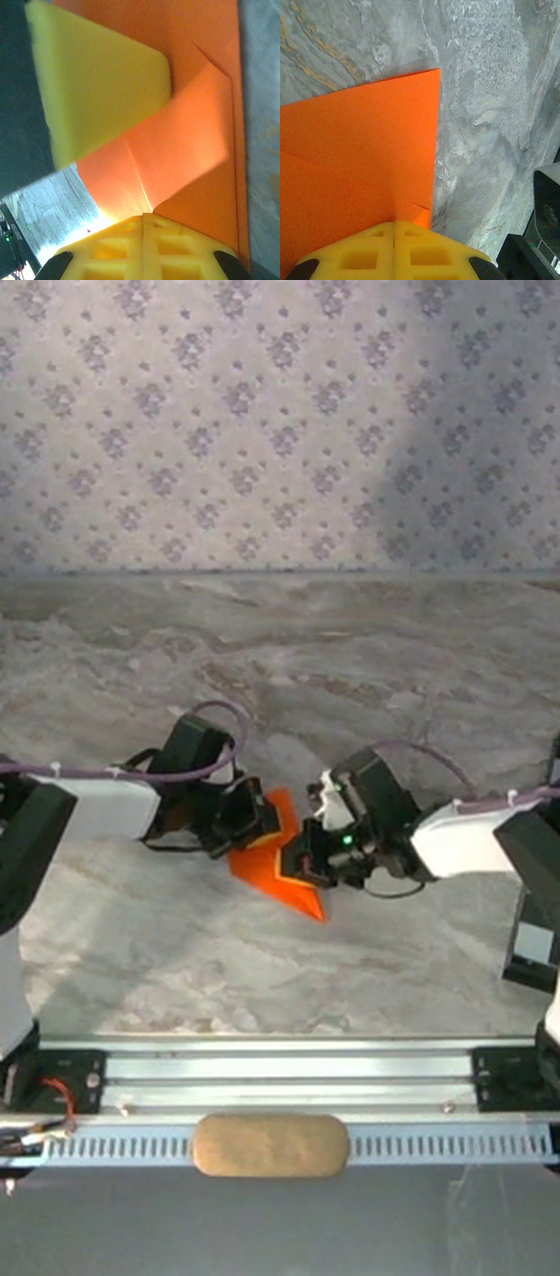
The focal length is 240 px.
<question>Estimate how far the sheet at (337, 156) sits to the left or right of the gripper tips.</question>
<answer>15 mm to the left</answer>
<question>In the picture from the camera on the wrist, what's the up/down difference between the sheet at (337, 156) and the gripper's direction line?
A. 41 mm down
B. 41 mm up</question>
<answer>B</answer>
